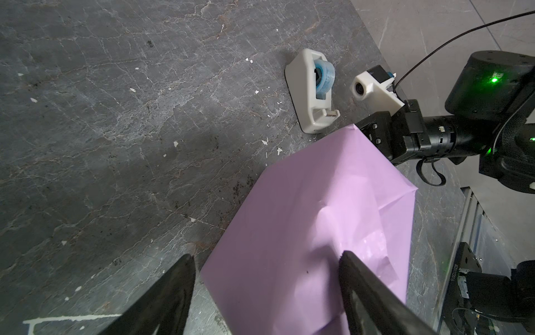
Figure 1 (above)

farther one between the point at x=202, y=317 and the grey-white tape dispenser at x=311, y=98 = grey-white tape dispenser at x=311, y=98
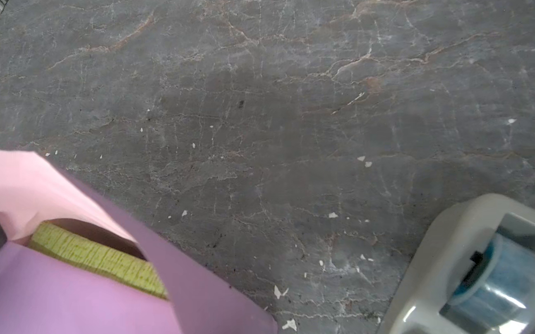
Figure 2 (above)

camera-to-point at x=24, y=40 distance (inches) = 16.4
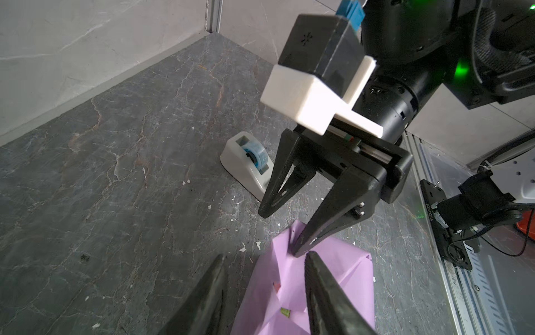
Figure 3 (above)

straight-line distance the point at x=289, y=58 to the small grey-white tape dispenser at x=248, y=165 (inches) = 8.6
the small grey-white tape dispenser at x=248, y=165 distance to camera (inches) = 11.7
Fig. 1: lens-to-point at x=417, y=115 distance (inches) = 9.1
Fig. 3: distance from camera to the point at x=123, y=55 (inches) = 14.8
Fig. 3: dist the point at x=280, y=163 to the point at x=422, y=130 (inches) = 28.3
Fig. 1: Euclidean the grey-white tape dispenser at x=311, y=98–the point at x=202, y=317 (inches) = 10.9
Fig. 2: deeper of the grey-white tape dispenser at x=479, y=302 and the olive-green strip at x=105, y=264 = grey-white tape dispenser
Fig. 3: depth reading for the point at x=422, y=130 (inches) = 25.4
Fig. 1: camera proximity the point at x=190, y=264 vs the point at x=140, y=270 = point at x=190, y=264
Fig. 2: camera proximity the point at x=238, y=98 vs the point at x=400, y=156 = point at x=400, y=156
